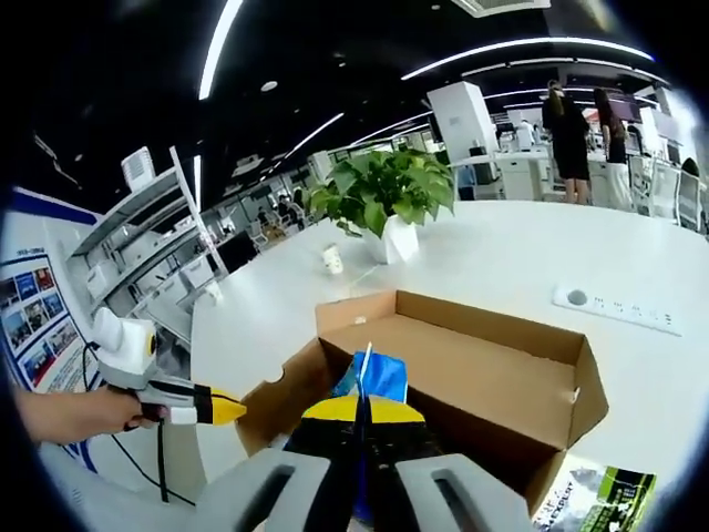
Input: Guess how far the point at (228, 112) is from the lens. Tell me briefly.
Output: Somewhere near 225 centimeters.
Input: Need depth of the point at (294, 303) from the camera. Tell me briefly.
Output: 63 centimeters, roughly.
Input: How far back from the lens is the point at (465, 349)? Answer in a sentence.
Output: The point at (465, 349) sits about 25 centimeters away.
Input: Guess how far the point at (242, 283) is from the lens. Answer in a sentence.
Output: Its depth is about 105 centimeters.
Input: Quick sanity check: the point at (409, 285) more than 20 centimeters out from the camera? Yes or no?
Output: Yes
